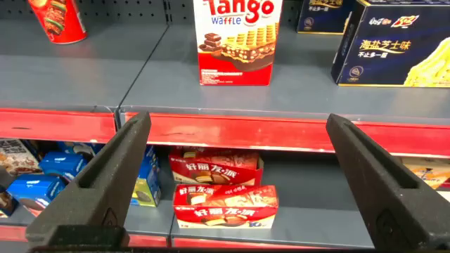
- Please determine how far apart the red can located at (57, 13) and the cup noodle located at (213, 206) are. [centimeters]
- Around 47.0 centimeters.
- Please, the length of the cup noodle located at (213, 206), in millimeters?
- Around 227 millimeters.
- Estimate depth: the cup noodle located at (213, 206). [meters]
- Around 0.502 meters.
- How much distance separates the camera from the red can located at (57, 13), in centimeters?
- Around 39.1 centimeters.
